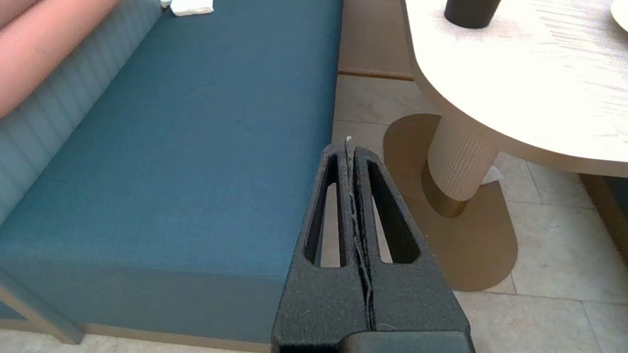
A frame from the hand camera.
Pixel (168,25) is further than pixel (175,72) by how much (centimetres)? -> 14.2 centimetres
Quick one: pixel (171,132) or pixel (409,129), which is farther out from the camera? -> pixel (409,129)
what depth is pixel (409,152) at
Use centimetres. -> 136.5 centimetres
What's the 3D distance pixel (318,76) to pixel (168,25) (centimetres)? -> 48.4 centimetres
